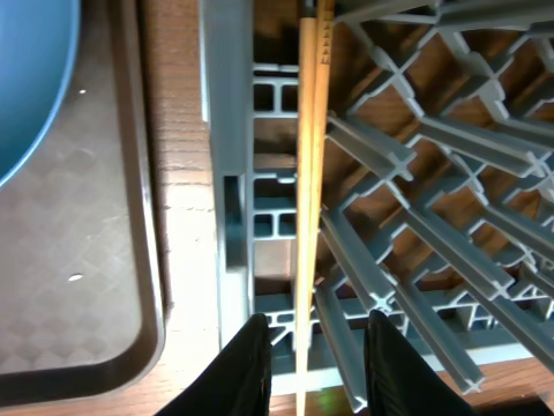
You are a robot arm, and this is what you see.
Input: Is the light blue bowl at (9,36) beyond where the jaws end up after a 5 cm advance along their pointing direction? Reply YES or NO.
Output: YES
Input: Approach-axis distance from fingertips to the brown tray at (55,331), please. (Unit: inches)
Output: Roughly 3.7 in
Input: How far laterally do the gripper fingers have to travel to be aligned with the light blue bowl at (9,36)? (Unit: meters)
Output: Left by 0.130 m
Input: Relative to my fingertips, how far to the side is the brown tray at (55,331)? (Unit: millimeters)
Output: Left by 149 mm
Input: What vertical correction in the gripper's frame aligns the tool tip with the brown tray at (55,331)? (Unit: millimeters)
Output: Down by 85 mm
